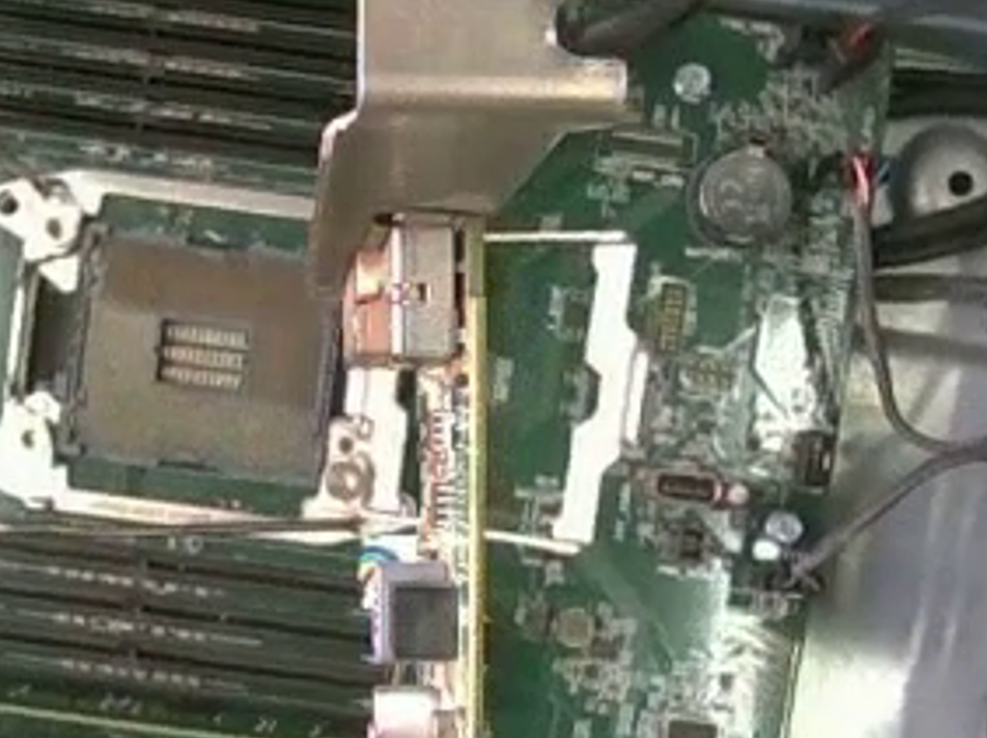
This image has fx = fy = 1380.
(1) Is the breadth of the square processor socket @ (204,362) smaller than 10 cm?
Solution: Yes.
